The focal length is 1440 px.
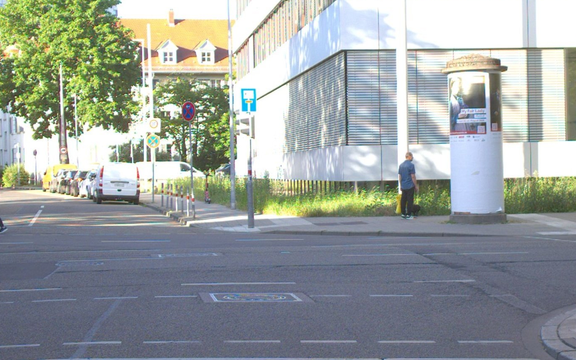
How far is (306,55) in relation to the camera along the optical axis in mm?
59957

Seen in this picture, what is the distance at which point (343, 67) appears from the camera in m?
50.6

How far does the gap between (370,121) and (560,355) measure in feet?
115

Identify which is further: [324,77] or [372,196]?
[324,77]

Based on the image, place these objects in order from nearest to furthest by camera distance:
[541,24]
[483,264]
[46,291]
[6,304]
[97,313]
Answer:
[97,313]
[6,304]
[46,291]
[483,264]
[541,24]

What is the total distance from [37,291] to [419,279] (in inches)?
199

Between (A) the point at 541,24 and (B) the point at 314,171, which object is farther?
(B) the point at 314,171

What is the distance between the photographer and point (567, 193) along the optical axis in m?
40.8

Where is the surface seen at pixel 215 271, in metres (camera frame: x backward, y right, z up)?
(-20.71, -1.04, -1.31)

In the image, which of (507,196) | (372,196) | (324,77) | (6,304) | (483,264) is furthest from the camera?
(324,77)

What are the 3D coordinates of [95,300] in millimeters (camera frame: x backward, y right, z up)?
(-16730, -2242, -1388)

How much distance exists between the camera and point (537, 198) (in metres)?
40.2

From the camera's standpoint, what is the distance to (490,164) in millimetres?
36095

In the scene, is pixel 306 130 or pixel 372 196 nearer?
pixel 372 196

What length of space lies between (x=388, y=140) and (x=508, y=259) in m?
24.3

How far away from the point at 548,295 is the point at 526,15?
31510mm

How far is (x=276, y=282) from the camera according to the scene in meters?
19.0

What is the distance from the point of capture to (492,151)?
3609 cm

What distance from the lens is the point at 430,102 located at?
47.3m

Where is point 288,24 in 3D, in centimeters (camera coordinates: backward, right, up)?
(-6950, 0, 743)

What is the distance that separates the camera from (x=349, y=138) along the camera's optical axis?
49394mm

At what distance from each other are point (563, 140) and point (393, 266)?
27.2 meters

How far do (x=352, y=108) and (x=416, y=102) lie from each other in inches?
214
